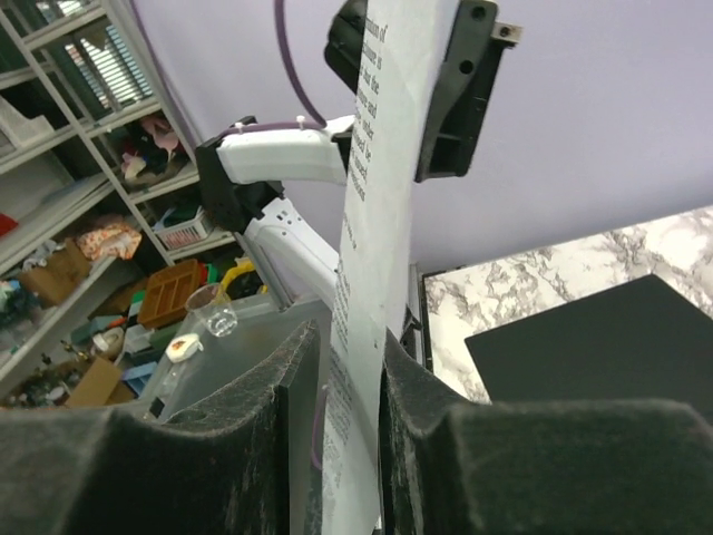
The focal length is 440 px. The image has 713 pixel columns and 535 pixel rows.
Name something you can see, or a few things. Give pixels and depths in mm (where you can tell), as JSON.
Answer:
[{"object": "files", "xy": [384, 167]}, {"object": "folder", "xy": [602, 334], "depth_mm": 610}]

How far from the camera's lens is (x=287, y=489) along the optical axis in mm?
107

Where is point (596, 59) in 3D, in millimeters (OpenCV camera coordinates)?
(370, -330, 675)

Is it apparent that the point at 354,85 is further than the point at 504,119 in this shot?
No

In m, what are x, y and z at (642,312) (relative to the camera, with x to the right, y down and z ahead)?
(0.402, 0.060, 0.615)

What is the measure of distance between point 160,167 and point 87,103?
0.56m

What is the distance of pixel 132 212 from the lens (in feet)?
8.09

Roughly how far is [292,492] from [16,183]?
3045mm

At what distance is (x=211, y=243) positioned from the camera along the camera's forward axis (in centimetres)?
253.3

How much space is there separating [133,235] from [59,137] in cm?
61.6

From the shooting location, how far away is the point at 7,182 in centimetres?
236.8

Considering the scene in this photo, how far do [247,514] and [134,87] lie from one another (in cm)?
277.5

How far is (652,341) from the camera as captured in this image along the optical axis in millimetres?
571

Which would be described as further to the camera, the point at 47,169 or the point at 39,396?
the point at 47,169

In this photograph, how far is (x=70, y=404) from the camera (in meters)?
1.81

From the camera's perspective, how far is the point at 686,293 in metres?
0.61

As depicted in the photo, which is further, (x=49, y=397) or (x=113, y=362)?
(x=113, y=362)

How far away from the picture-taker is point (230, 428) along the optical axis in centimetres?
6.3
